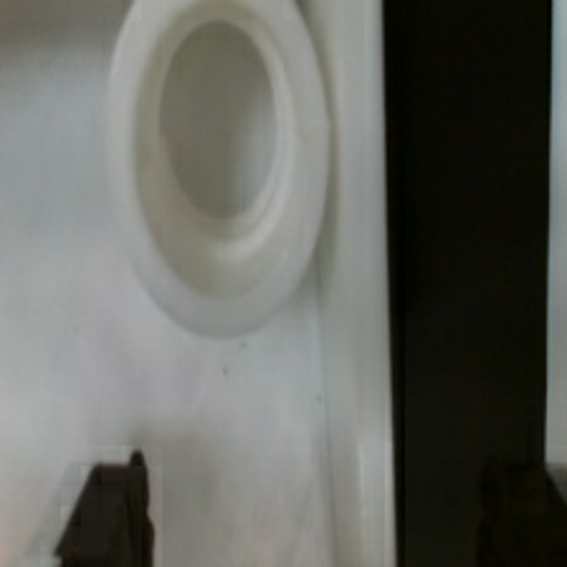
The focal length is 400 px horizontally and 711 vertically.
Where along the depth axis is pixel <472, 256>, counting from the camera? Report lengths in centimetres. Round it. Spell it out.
nine centimetres

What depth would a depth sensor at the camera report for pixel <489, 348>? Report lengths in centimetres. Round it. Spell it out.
ten centimetres

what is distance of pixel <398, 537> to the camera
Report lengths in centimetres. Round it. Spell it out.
ten centimetres

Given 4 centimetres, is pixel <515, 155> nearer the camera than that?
no

